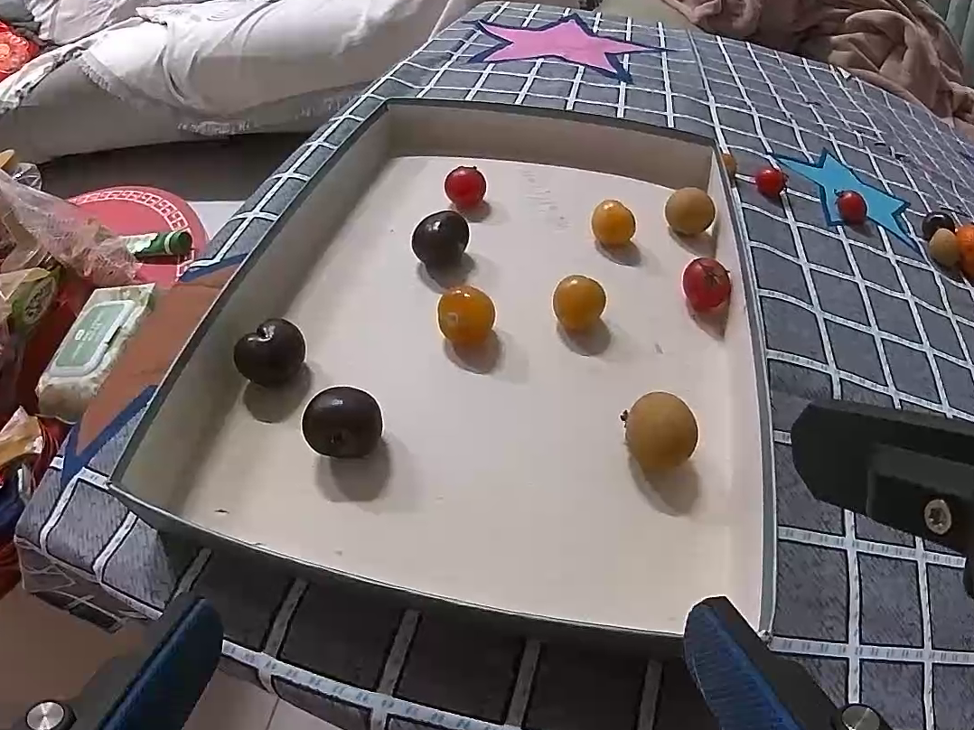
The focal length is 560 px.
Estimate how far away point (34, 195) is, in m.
0.484
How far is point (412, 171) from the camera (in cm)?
31.0
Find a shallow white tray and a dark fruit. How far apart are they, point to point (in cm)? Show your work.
Shallow white tray: at (501, 495), depth: about 18.9 cm
Dark fruit: at (341, 417), depth: about 18.5 cm
Offset in the image plane: about 6.0 cm
Depth offset = 18.9 - 18.5 = 0.4 cm
Total distance = sqrt(offset in the image plane^2 + depth offset^2) = sqrt(6.0^2 + 0.4^2) = 6.0 cm
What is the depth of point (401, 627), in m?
0.166
